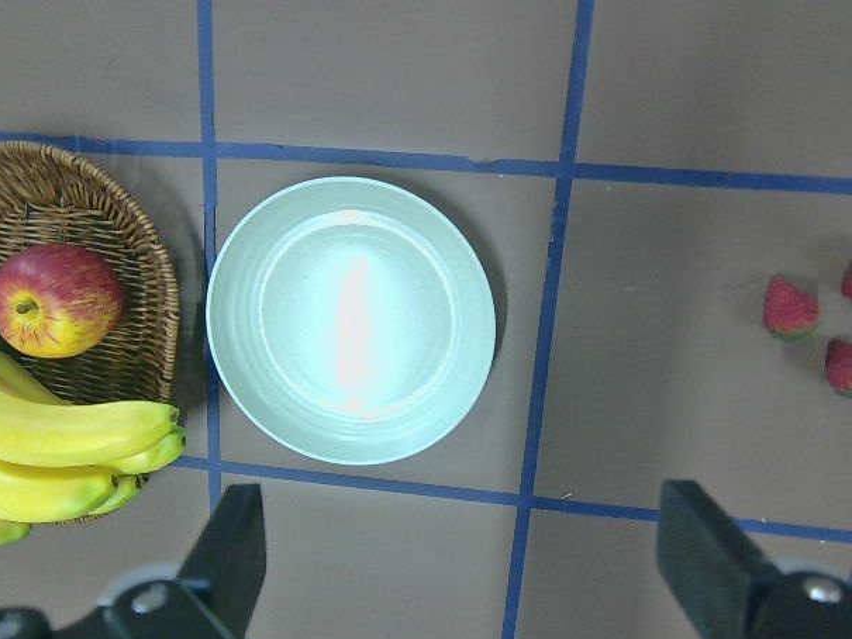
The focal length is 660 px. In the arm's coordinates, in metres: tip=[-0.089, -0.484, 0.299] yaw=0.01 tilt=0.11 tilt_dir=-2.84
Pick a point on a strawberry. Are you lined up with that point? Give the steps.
Strawberry: pixel (790, 308)
Where the gripper would land: (485, 295)
Gap right in the picture: about 0.185 m
Gap up in the picture: about -0.008 m
Picture right, in the arm's axes = (cos(yaw), sin(yaw)) = (cos(0.01), sin(0.01)) = (1.000, 0.010)
Picture up, in the arm's axes = (-sin(yaw), cos(yaw)) = (-0.010, 1.000)
Move = gap right * picture right + gap up * picture up = 0.185 * (1.000, 0.010) + (-0.008) * (-0.010, 1.000) = (0.185, -0.006) m
Target = tip + move = (-0.089, -0.484) + (0.185, -0.006) = (0.096, -0.490) m
Distance to move = sqrt(0.185^2 + (-0.006)^2) = 0.185 m
Lined up (within 0.02 m)? 0.185 >= 0.02, so no
